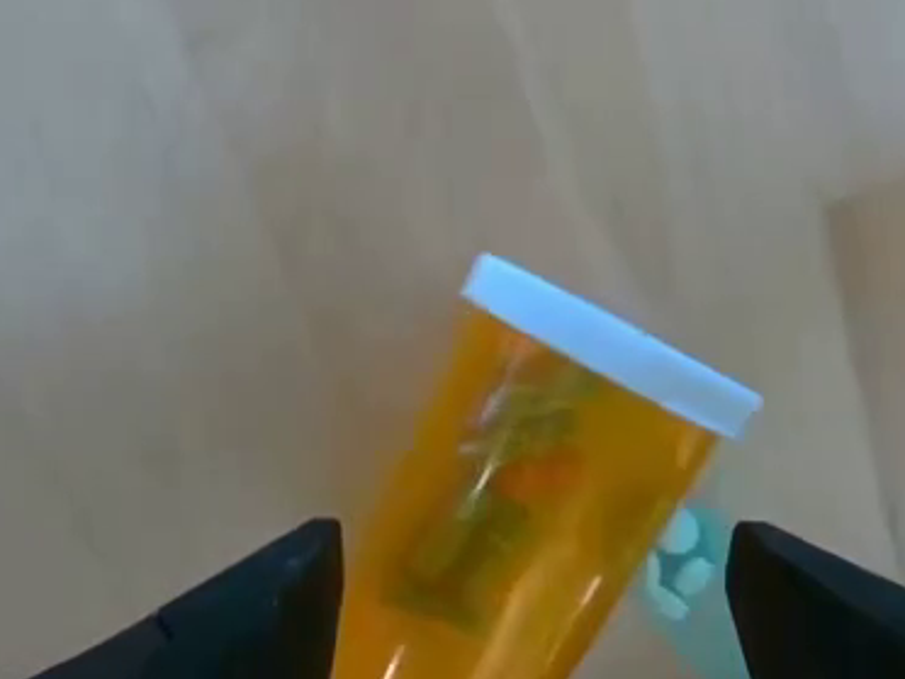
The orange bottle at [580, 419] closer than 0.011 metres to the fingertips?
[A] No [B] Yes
A
